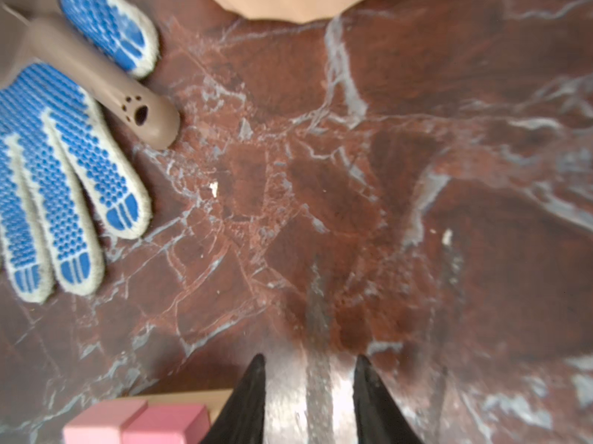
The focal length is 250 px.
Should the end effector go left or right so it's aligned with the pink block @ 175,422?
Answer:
The side of the gripper that the pink block @ 175,422 is on is the left.
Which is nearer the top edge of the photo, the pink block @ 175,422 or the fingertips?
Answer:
The fingertips are closer to the top edge than the pink block @ 175,422.
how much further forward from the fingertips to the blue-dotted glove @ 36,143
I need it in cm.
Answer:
The forward distance from the fingertips along the gripper's pointing direction to the blue-dotted glove @ 36,143 is 7.7 cm.
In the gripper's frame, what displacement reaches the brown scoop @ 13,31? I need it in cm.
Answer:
The hand-frame displacement from the fingertips to the brown scoop @ 13,31 is 14.3 cm to the left, 11.0 cm up and 9.2 cm forward.
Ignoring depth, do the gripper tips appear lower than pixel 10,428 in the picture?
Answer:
No.
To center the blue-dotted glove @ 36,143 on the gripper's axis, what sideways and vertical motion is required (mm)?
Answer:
To line the gripper up with the blue-dotted glove @ 36,143 in its own frame, it should move 141 mm to the left and 62 mm up.
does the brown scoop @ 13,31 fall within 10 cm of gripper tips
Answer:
no
